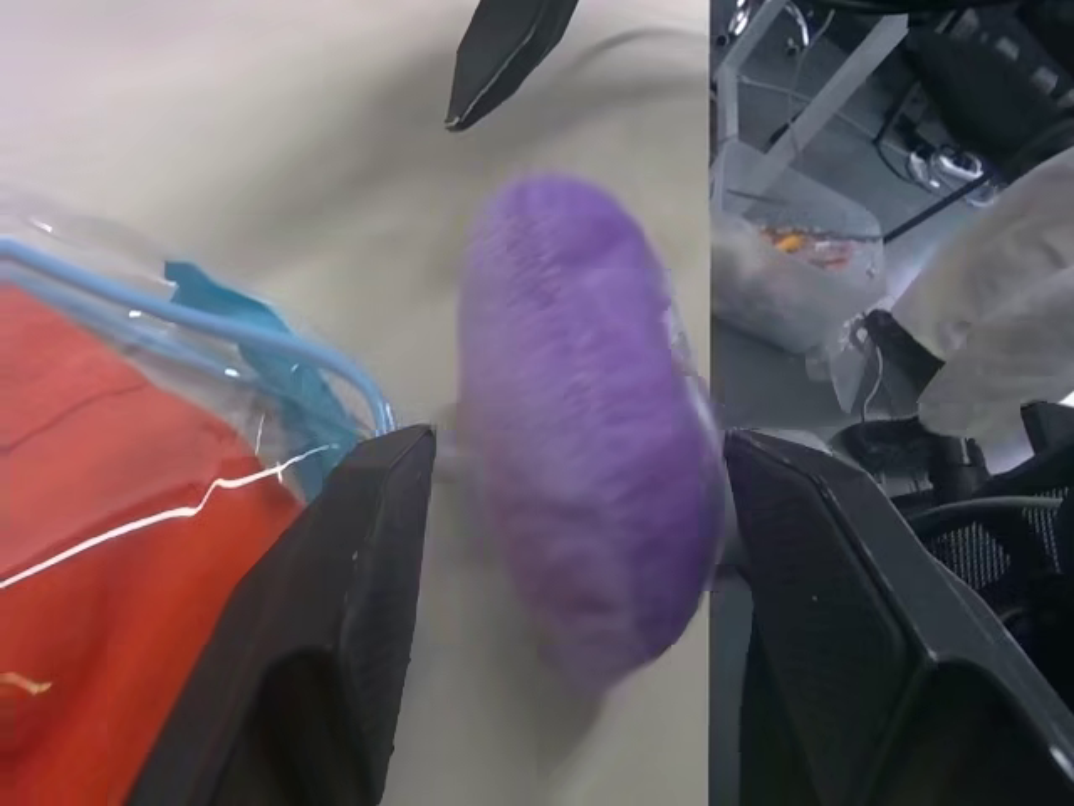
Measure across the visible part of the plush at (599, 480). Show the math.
Real size ~ 8.3 cm
Endpoints: (501, 191), (659, 653)
Apparent size = sqrt((659 - 501)**2 + (653 - 191)**2) = 488 px
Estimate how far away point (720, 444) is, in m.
0.107
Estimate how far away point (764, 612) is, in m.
0.086
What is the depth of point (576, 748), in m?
0.150
